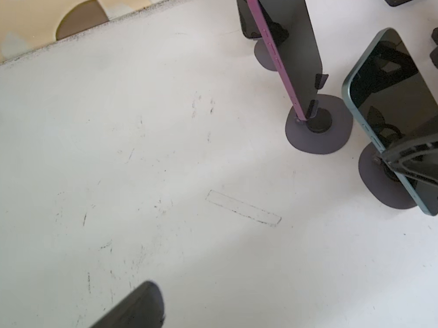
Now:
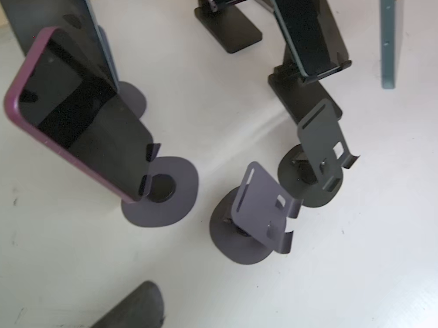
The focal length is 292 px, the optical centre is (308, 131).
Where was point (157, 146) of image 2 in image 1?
[325, 76]
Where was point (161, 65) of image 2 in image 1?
[327, 14]
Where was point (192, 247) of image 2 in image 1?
[342, 179]
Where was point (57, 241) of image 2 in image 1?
[237, 146]
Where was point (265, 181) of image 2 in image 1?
hidden
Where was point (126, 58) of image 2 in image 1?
hidden
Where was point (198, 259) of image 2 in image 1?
[347, 191]
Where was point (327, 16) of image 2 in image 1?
out of view
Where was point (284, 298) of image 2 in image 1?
[433, 255]
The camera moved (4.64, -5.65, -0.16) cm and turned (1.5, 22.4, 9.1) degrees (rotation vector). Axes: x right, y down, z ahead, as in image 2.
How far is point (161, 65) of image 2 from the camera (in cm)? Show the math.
In image 1: (327, 14)
Lens distortion: small, but non-square pixels can throw off triangulation
Estimated depth: about 44.5 cm
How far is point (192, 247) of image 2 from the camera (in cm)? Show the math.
In image 1: (342, 179)
Lens distortion: small, but non-square pixels can throw off triangulation
Estimated depth: about 31.8 cm
